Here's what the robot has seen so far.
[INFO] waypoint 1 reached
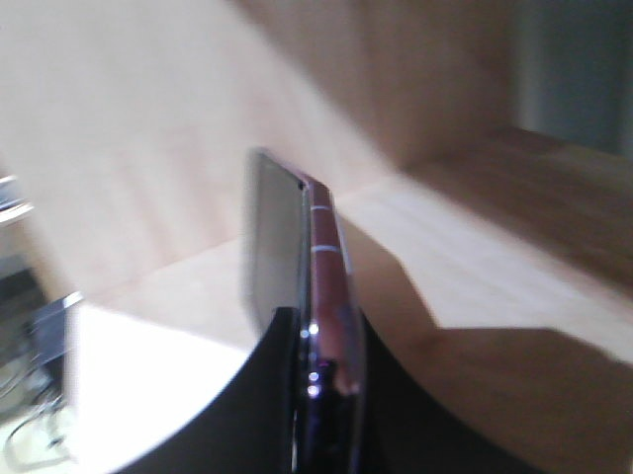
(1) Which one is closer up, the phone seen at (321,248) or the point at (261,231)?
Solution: phone seen at (321,248)
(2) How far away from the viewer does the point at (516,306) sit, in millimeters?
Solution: 214
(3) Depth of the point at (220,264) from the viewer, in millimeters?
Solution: 285
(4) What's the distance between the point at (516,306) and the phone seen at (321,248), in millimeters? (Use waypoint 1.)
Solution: 132
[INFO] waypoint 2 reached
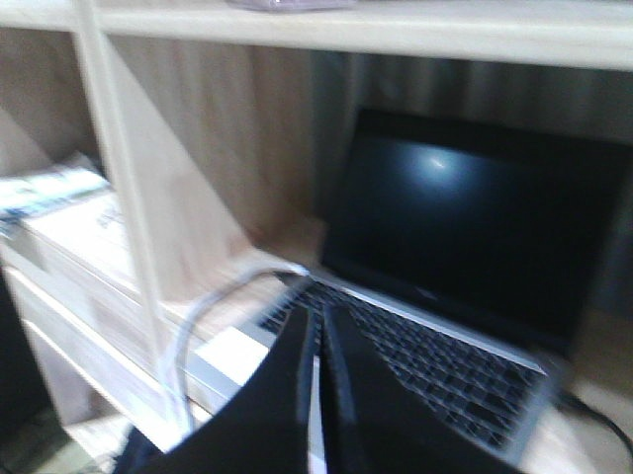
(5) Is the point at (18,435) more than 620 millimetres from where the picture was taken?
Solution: yes
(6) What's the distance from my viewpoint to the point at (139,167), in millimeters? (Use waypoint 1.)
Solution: 251
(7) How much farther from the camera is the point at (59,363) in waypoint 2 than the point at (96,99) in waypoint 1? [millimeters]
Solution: 948
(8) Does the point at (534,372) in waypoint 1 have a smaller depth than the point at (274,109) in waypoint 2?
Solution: yes
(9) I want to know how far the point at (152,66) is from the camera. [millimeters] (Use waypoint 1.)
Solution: 235
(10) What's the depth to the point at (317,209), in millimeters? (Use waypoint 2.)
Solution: 820
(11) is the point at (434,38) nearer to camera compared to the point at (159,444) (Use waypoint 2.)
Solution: yes
